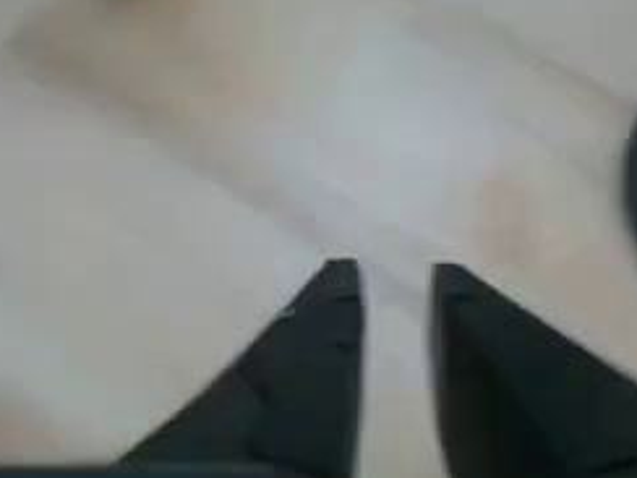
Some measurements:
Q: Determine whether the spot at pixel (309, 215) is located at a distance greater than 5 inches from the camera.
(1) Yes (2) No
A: (1) Yes
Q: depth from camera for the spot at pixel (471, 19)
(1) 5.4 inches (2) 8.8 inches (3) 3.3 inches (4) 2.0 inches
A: (2) 8.8 inches
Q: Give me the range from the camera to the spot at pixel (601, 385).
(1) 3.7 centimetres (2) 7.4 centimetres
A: (2) 7.4 centimetres
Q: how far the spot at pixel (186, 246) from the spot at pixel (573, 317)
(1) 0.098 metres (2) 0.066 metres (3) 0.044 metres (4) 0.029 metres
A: (1) 0.098 metres
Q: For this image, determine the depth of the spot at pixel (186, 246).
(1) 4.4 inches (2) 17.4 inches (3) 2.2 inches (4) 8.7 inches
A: (4) 8.7 inches
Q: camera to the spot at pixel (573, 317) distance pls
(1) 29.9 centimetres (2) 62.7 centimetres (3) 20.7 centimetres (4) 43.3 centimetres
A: (3) 20.7 centimetres
